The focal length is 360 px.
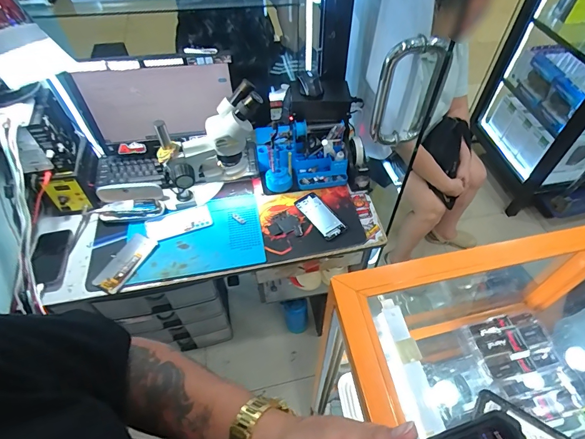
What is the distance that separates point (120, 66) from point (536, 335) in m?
1.00

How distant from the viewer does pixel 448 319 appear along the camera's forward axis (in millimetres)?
679

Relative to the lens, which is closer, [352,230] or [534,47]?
[352,230]

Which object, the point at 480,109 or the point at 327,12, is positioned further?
the point at 480,109

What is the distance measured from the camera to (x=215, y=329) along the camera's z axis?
1.38m

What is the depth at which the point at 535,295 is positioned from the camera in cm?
66.1

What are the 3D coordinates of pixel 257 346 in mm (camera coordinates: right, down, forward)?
(-138, 519, 1492)

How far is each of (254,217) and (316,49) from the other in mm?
515

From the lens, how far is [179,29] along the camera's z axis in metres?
1.51

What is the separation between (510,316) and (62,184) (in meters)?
1.03

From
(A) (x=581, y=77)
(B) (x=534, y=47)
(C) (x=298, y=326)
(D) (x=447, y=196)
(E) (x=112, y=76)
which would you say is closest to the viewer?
(E) (x=112, y=76)

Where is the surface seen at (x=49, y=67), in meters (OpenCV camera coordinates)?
(-0.437, -0.275, 0.689)

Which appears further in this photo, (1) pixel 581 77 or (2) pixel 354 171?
(1) pixel 581 77

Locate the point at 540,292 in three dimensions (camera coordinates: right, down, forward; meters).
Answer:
(0.472, 0.140, 0.647)

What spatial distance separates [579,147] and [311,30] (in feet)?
5.03

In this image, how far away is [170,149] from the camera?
85.6 cm

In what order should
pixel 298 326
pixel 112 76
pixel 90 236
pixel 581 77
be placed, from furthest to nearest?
pixel 581 77 > pixel 298 326 > pixel 90 236 > pixel 112 76

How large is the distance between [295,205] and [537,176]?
136.9 cm

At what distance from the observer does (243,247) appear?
3.086 ft

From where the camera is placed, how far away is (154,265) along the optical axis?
902 mm

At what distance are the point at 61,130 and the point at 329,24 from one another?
702 millimetres

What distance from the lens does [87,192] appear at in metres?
0.95

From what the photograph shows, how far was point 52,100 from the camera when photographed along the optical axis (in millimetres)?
846
